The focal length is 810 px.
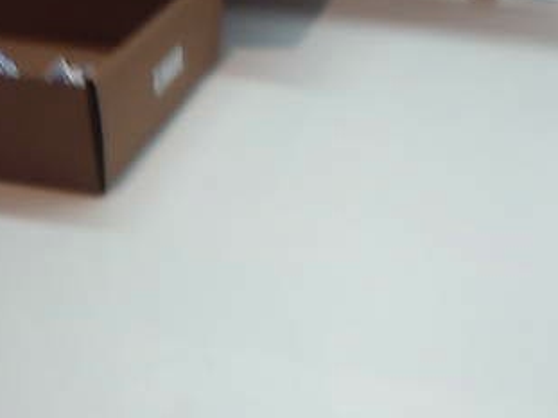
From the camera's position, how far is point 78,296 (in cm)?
33.9

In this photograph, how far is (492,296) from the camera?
34.2 cm

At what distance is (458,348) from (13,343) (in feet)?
0.559

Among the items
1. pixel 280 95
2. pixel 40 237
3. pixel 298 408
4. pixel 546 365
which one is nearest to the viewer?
pixel 298 408

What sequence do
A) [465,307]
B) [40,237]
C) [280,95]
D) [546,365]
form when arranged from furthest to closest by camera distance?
[280,95] > [40,237] > [465,307] > [546,365]

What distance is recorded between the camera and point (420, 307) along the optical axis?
336 millimetres

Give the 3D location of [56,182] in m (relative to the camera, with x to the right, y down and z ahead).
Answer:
(-0.107, -0.012, 0.406)

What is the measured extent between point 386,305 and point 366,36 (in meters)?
0.305

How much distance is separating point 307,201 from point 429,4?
12.44 inches

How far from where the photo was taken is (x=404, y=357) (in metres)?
0.310

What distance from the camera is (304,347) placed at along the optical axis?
314 millimetres

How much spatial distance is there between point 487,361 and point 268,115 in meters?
0.229

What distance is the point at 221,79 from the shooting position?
0.527m

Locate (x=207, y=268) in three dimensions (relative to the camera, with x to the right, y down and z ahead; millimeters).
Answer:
(-31, 26, 357)

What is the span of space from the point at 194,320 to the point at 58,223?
9.7cm

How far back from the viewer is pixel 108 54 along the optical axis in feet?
1.817

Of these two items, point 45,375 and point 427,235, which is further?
point 427,235

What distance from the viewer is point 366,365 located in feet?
1.002

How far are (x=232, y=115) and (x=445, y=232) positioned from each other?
0.527 feet

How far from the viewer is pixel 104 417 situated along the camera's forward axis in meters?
0.283

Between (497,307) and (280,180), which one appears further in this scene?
(280,180)

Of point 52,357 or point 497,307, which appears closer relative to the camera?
point 52,357

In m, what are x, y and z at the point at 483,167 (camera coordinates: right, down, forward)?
(0.111, -0.023, 0.440)
